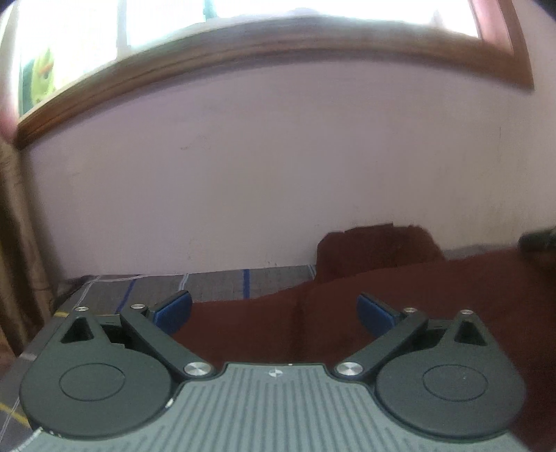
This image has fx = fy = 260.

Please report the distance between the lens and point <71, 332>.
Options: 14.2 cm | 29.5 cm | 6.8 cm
6.8 cm
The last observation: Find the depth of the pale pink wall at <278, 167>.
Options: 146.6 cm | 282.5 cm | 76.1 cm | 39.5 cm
39.5 cm
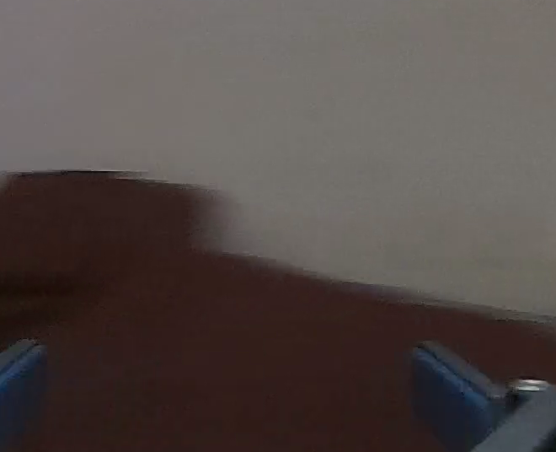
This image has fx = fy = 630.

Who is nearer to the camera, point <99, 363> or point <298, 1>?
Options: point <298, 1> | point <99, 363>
point <99, 363>
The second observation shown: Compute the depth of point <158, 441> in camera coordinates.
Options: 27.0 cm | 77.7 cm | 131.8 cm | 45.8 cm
27.0 cm
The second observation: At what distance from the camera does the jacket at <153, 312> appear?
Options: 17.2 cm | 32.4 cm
32.4 cm
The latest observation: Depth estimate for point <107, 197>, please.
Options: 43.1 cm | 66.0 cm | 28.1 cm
43.1 cm
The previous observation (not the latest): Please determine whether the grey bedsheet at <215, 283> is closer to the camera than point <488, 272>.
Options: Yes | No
No
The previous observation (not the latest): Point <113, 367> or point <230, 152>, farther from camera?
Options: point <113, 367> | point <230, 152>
point <230, 152>
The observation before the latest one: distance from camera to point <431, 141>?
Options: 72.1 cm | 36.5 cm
36.5 cm
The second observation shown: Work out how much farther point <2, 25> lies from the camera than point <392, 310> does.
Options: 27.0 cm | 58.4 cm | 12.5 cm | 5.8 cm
12.5 cm
